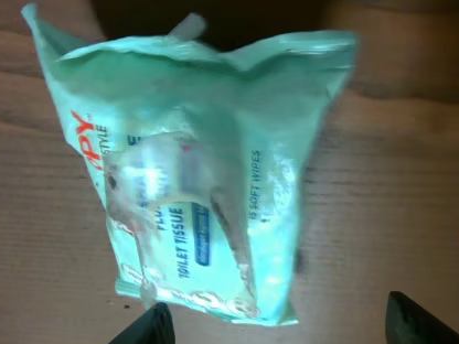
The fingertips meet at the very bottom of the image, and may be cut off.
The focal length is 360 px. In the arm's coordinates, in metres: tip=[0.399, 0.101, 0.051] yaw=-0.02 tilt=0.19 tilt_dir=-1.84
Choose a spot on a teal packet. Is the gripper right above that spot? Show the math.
Teal packet: pixel (191, 120)
Where the gripper would land: (273, 269)
Gap right in the image ≈ -0.020 m
Gap up in the image ≈ 0.049 m
Image right, in the arm's axes = (cos(yaw), sin(yaw)) = (cos(-0.02), sin(-0.02)) = (1.000, -0.020)
Image up, in the arm's axes = (-sin(yaw), cos(yaw)) = (0.020, 1.000)
Move = gap right × image right + gap up × image up = -0.020 × (1.000, -0.020) + 0.049 × (0.020, 1.000) = (-0.019, 0.049) m
Goal = tip + move = (0.399, 0.101) + (-0.019, 0.049) = (0.380, 0.150) m
Length of the move = √((-0.019)² + 0.049²) = 0.053 m
Lined up (within 0.02 m)? 0.053 ≥ 0.02, so no
